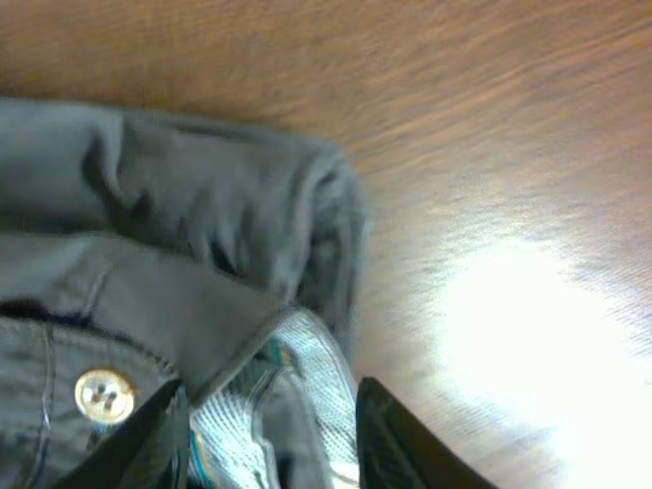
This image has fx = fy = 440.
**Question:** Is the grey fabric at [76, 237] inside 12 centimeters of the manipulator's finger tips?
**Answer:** yes

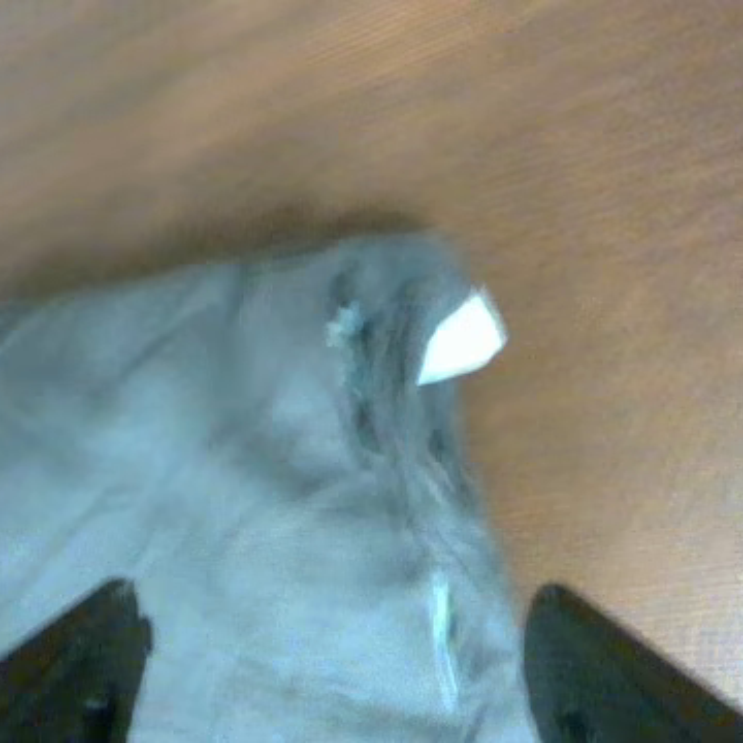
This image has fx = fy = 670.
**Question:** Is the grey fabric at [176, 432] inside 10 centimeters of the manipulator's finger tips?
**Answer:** no

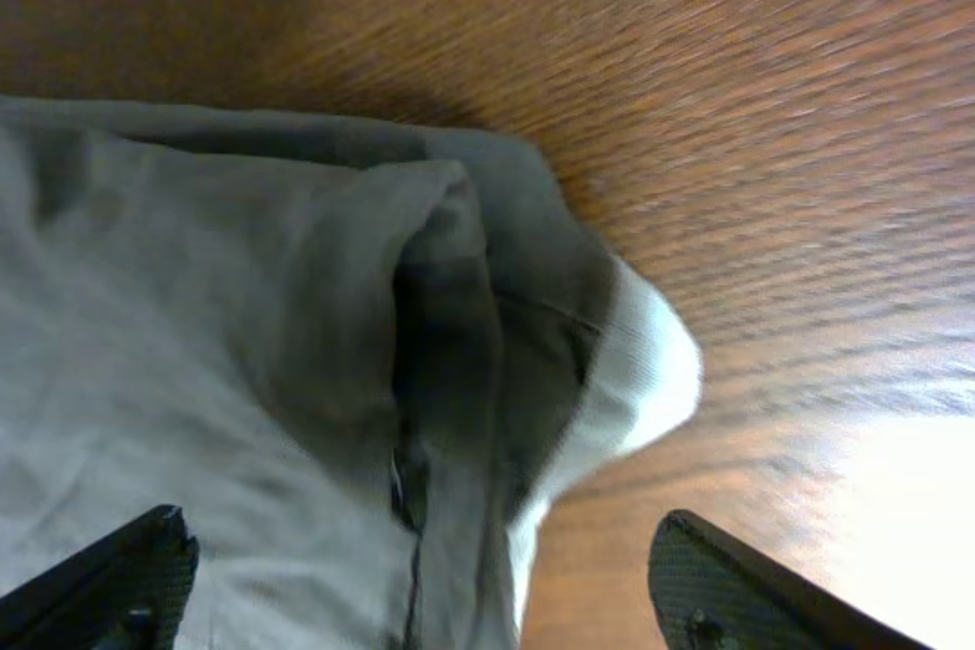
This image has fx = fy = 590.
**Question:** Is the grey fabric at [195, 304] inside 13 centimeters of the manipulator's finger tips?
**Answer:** yes

